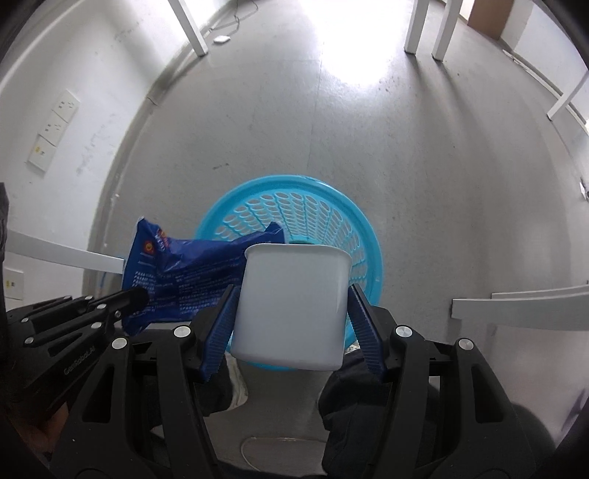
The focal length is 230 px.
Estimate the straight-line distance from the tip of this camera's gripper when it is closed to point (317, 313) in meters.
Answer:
0.034

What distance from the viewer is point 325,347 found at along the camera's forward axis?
0.299 feet

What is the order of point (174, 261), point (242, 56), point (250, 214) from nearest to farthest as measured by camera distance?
point (174, 261), point (250, 214), point (242, 56)

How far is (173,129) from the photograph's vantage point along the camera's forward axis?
0.695 m

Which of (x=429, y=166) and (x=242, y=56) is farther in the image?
(x=242, y=56)

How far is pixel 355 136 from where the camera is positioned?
0.598m

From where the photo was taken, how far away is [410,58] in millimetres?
674

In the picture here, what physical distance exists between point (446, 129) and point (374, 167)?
0.343m

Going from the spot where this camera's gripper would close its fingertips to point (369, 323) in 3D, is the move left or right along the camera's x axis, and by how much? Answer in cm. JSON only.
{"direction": "right", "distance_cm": 2.9}

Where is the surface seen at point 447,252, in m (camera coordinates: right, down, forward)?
(0.401, 0.051, 0.490)

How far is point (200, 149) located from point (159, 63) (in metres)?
0.606

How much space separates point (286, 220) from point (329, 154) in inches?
10.61

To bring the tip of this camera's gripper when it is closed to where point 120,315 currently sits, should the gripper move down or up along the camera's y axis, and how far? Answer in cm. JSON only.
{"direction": "down", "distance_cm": 1.9}

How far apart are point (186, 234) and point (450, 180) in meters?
0.776

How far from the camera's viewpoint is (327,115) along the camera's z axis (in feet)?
2.057

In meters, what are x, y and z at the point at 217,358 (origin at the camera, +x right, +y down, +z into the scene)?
(-0.029, 0.049, 0.074)

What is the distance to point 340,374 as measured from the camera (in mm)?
342

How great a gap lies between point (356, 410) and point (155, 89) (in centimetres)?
122.3

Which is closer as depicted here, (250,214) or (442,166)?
(250,214)

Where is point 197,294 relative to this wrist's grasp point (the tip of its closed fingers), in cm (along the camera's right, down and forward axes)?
(-7.4, 1.0, 2.7)

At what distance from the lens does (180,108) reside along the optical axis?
0.722 metres

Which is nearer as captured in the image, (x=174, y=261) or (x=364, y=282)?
(x=174, y=261)

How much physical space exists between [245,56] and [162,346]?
1.097 metres

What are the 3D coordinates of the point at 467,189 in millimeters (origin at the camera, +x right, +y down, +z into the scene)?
(523, -128, 521)

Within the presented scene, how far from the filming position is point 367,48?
2.314 ft

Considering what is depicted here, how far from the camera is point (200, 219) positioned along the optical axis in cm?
59.0

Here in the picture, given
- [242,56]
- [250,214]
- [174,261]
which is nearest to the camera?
[174,261]
